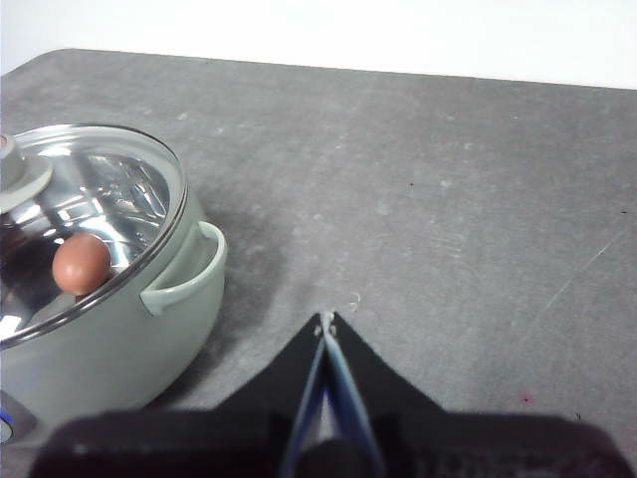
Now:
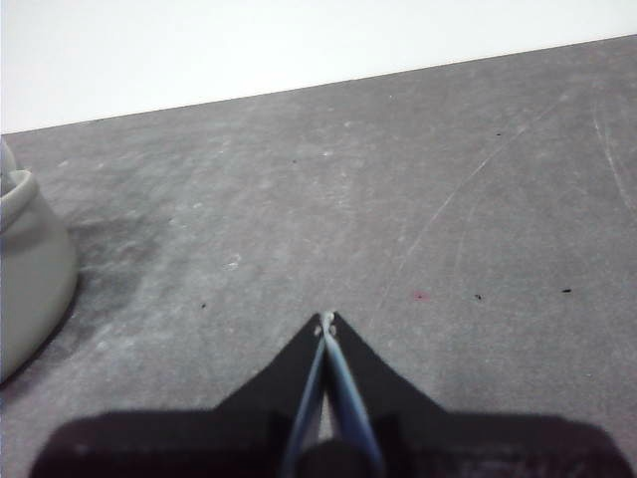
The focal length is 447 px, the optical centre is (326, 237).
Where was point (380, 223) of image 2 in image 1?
[494, 297]
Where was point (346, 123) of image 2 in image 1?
[467, 145]
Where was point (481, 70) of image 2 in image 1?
[617, 106]
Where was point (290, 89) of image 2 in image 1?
[408, 71]
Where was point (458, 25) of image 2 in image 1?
[606, 48]
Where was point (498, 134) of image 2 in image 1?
[623, 212]
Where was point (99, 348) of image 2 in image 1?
[241, 364]
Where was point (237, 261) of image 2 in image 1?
[357, 301]
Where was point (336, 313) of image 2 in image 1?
[448, 392]
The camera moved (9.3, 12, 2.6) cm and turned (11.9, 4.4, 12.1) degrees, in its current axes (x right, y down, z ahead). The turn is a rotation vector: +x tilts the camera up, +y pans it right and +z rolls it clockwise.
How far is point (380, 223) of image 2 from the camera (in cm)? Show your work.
In image 1: (494, 297)
Lens distortion: small
With the camera's turn undone = (494, 297) rotated by (-11.9, -4.4, -12.1) degrees = (481, 357)
Shift in y = 357 − 223 = 134 px
Pixels from centre = 357 − 237 = 120 px
Depth = (focal length × move down − pixels from centre × move ahead) / shift = (447 × 12 − 120 × 2.6) / 134 = (5364 − 312) / 134 = 5052 / 134 = 37.7 cm
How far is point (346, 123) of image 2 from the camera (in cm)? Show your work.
In image 1: (467, 145)
Lens distortion: small
With the camera's turn undone = (467, 145) rotated by (-11.9, -4.4, -12.1) degrees = (415, 217)
Shift in y = 217 − 123 = 94 px
Pixels from centre = 217 − 237 = -20 px
Depth = (focal length × move down − pixels from centre × move ahead) / shift = (447 × 12 − (-20) × 2.6) / 94 = (5364 − (-52)) / 94 = 5416 / 94 = 57.6 cm
